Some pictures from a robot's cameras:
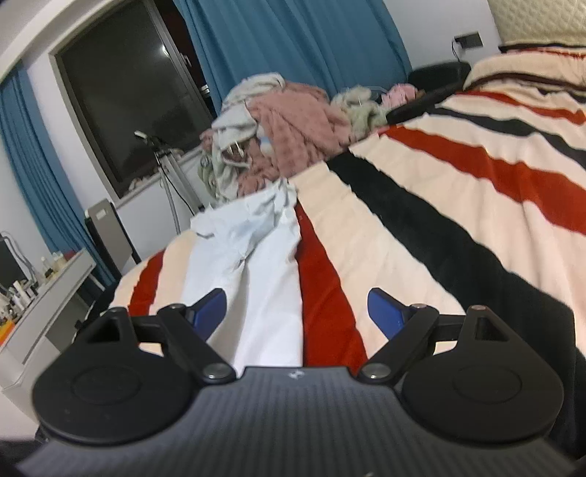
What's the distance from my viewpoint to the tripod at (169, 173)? 1.51 metres
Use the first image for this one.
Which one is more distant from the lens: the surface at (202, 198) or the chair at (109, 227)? the surface at (202, 198)
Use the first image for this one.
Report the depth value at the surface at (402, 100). 1.36 metres
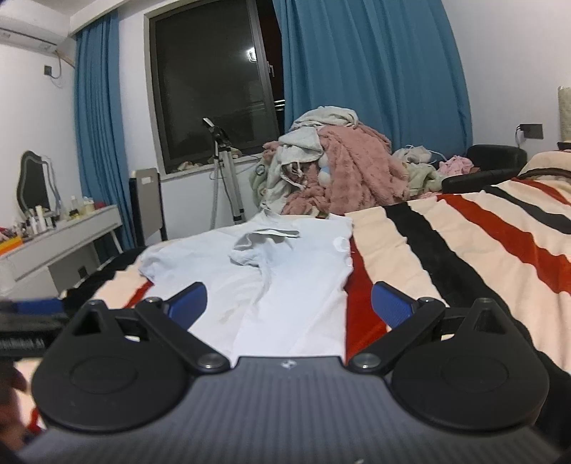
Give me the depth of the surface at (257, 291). 0.44 metres
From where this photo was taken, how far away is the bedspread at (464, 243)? 0.50 metres
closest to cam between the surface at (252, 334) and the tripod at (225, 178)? the surface at (252, 334)
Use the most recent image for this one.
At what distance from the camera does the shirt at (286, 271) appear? 0.49 metres
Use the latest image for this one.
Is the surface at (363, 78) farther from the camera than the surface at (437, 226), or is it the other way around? the surface at (363, 78)
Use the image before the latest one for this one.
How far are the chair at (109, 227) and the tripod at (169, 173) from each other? 0.51 metres
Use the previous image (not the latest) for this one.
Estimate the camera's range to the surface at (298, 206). 0.63 metres
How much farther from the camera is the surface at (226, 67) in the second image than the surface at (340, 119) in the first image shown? 0.49 metres
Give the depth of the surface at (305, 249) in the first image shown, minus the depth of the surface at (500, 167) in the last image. -0.80 metres
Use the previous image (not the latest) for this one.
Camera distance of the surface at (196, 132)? 1.76 metres
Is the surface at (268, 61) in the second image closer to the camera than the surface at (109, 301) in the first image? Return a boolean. false
